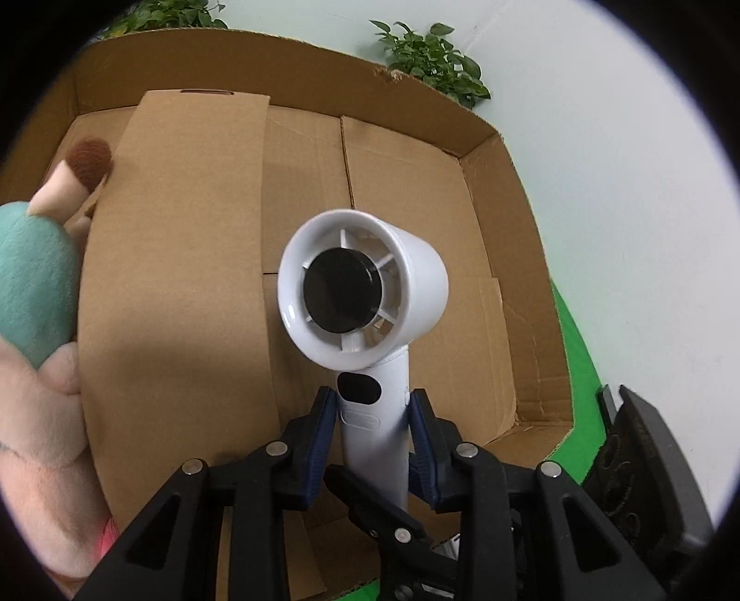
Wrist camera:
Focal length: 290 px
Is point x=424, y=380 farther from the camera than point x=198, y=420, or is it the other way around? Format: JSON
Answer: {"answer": "point x=424, y=380"}
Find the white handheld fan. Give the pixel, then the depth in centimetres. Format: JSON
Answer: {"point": [365, 301], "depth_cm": 9.1}
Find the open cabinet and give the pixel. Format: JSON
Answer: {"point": null}
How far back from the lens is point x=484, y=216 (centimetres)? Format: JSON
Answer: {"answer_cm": 30.9}
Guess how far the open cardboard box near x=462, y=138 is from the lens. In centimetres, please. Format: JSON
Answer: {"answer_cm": 29.4}
